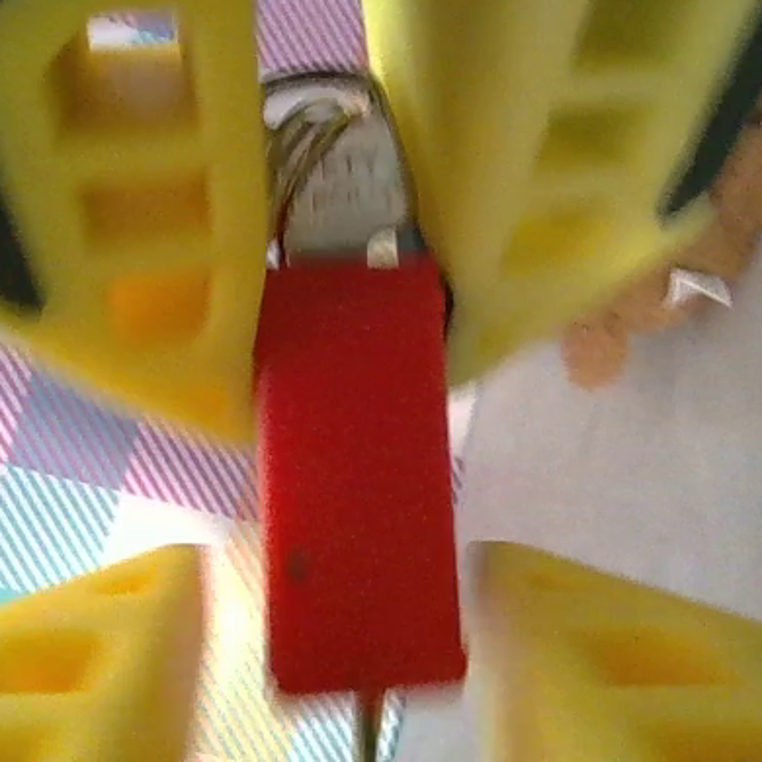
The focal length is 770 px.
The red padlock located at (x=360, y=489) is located 24 millimeters from the end effector's fingertips.
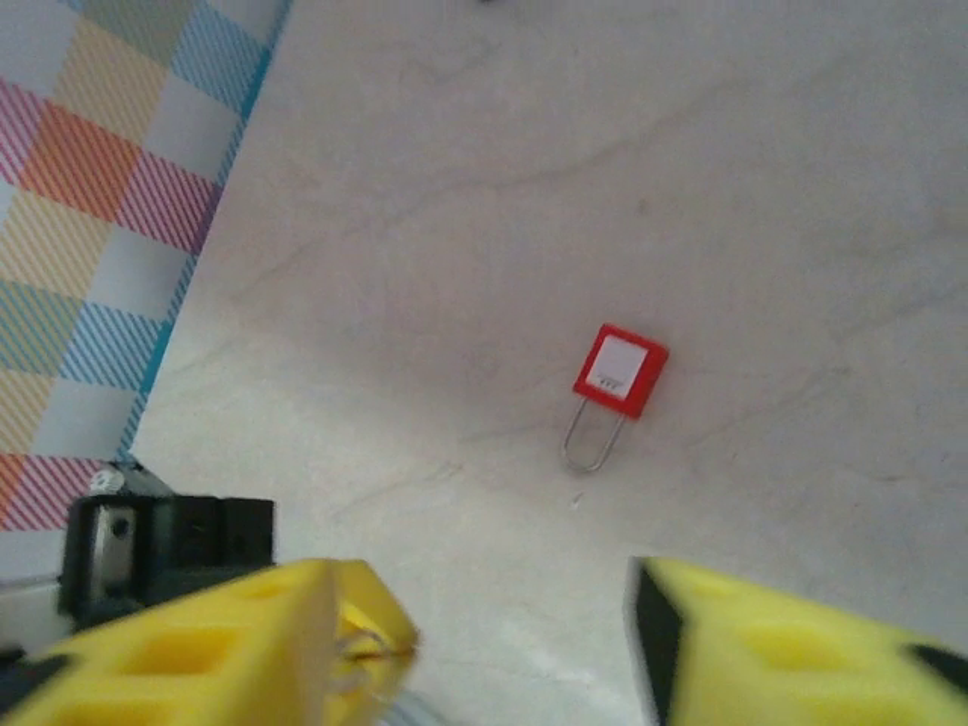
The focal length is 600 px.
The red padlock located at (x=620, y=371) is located 260 millimeters from the end effector's fingertips.
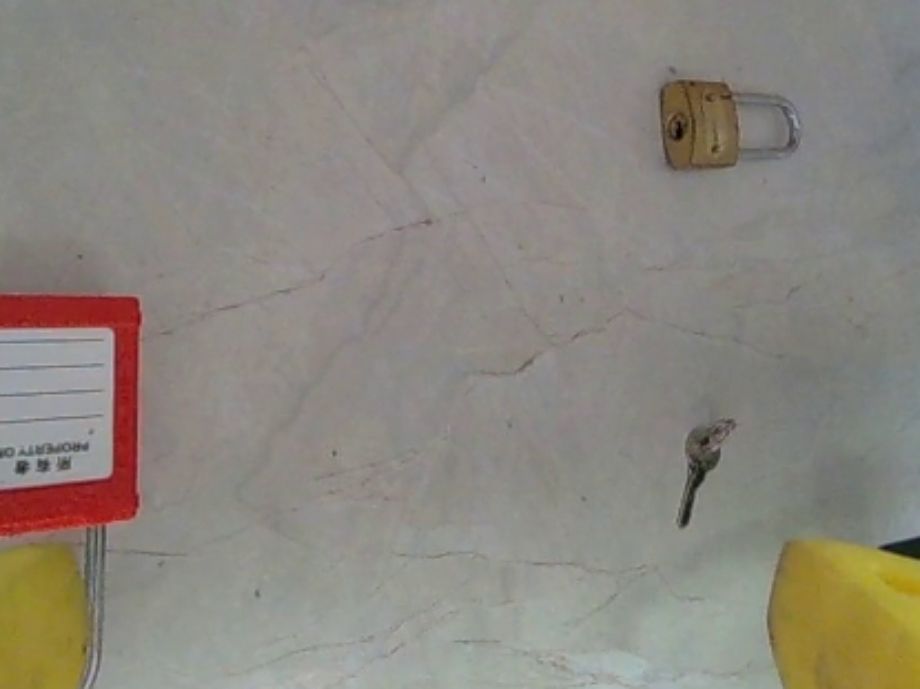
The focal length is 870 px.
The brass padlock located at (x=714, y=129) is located 240 millimeters from the end effector's fingertips.
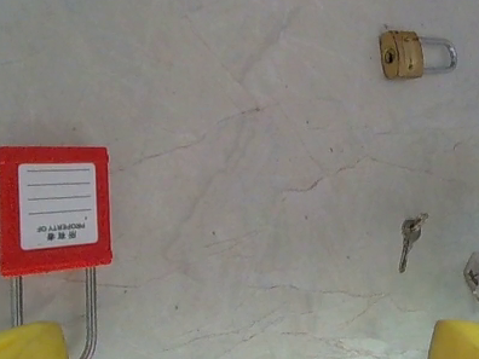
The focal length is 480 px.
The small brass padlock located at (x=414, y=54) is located 256 millimeters from the end effector's fingertips.
